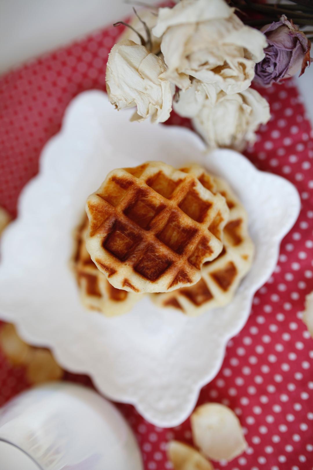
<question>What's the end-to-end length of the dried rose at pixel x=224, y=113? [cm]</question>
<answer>Around 5.4 centimetres.</answer>
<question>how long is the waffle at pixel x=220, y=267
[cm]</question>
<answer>Around 7.9 centimetres.</answer>
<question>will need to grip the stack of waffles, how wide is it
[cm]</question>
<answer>Around 9.7 centimetres.</answer>
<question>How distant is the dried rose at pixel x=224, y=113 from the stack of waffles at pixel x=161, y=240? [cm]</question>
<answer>Around 8.4 centimetres.</answer>
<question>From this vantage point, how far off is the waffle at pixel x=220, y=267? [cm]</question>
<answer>Around 31.8 centimetres.</answer>
